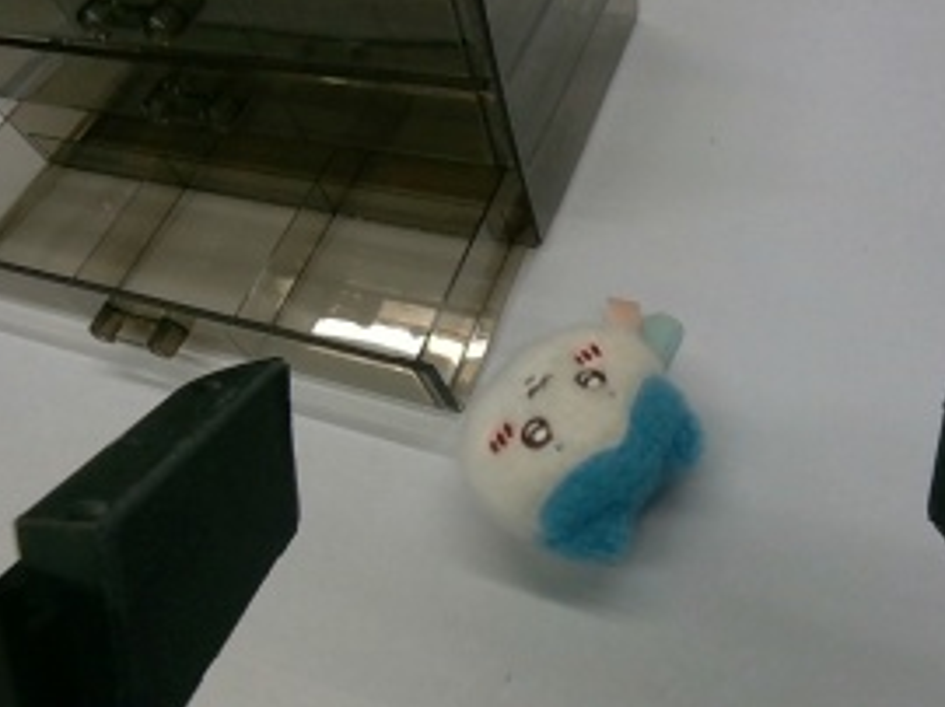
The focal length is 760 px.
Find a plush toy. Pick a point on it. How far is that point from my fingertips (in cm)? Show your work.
Where the fingertips would meet: pixel (604, 389), depth ≈ 11.2 cm
Plush toy: pixel (579, 425), depth ≈ 18.6 cm
Forward = object depth − fingertip depth = 18.6 − 11.2 = 7.4 cm
Right of the fingertips ≈ 0.0 cm
Down from the fingertips ≈ 1.3 cm
Distance = √(forward² + right² + down²) = √(7.4² + 0.0² + 1.3²) = 7.5 cm
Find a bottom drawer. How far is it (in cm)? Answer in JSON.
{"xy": [320, 285], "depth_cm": 26.9}
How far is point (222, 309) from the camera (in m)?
0.27
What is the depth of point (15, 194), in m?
0.32
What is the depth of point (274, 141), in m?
0.26
